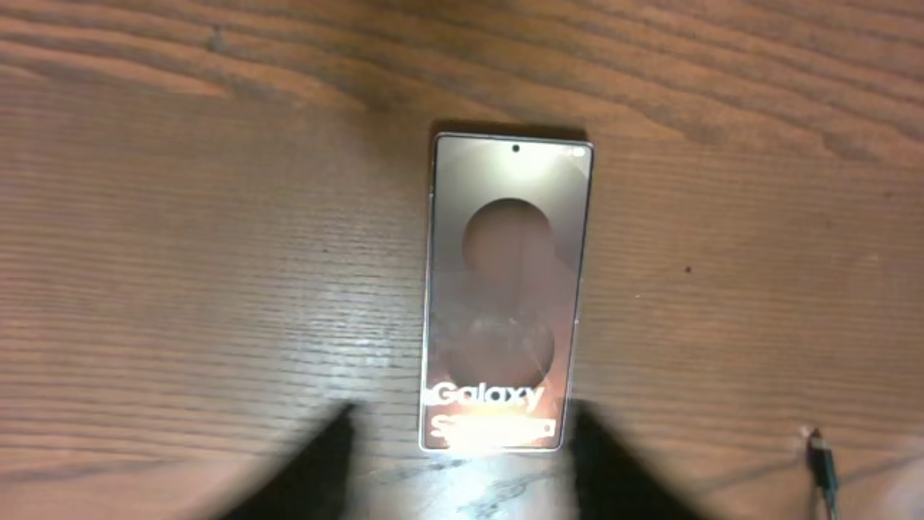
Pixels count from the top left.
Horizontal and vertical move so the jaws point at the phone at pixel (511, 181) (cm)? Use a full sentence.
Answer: For the TCP to aim directly at the phone at pixel (511, 181), the required in-plane correction is 2.3 cm right and 0.7 cm up.
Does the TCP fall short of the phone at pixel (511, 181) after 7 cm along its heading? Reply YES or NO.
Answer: YES.
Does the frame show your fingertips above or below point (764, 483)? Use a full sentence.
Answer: The fingertips appear above point (764, 483) in the frame.
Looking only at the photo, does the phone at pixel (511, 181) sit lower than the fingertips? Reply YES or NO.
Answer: NO.
